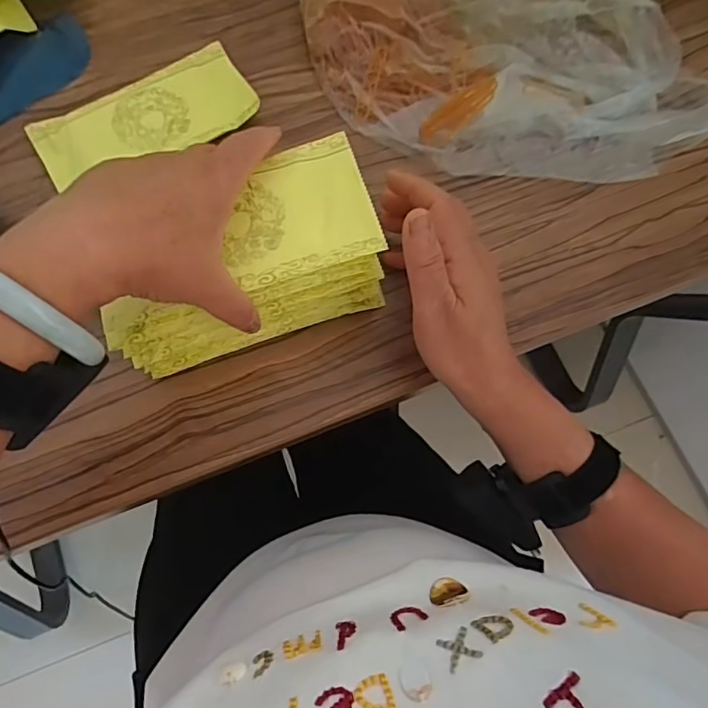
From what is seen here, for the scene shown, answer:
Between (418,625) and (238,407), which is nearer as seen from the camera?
(418,625)

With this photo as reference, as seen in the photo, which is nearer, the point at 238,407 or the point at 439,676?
the point at 439,676

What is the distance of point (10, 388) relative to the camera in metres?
0.223

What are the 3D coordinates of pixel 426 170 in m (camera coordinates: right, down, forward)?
(0.055, -0.144, 0.440)

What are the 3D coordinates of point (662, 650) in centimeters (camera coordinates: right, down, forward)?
(12.7, 12.4, 22.6)

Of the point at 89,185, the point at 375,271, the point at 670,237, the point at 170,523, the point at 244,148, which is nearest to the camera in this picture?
the point at 89,185

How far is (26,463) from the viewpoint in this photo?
0.343 metres

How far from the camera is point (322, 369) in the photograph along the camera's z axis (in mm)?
376

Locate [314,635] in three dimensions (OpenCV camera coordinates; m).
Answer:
(-0.020, 0.140, 0.256)

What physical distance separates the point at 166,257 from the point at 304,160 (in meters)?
0.134

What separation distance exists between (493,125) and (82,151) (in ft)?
1.048

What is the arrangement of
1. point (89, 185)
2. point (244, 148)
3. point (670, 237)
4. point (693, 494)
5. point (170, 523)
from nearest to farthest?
point (89, 185) < point (244, 148) < point (670, 237) < point (170, 523) < point (693, 494)

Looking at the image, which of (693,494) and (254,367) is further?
(693,494)

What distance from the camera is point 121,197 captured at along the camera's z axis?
24.0cm

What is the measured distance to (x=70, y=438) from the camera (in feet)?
1.156

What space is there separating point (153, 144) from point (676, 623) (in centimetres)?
46.4

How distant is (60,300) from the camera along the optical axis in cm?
21.8

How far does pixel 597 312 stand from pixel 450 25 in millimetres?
263

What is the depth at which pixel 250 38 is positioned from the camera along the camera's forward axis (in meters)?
0.471

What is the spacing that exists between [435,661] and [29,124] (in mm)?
473

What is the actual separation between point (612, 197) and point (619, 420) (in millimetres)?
928

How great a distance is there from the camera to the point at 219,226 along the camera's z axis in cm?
28.3

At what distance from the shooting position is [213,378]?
0.374m
